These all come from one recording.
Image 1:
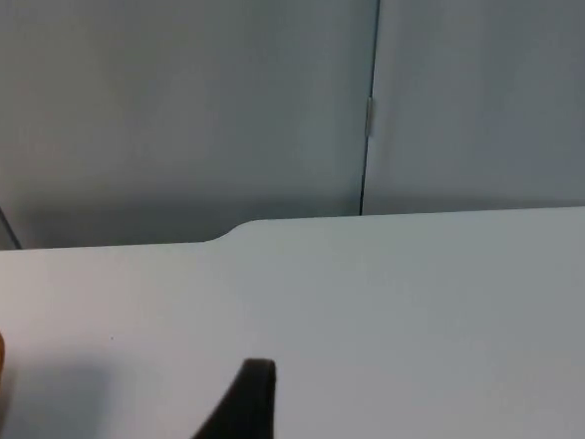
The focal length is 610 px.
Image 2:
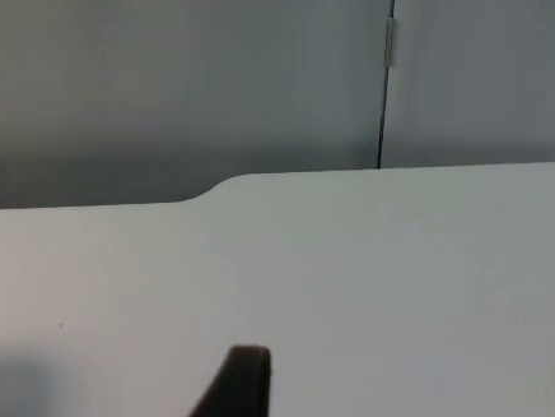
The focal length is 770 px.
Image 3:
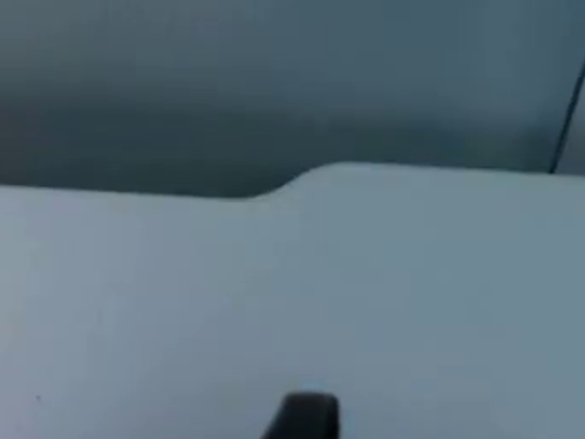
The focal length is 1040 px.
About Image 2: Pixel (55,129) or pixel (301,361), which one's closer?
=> pixel (301,361)
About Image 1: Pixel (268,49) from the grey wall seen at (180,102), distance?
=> 10.4 centimetres
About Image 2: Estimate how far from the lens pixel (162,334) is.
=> 56.4 centimetres
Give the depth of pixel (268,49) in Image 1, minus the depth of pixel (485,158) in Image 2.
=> -13.8 centimetres
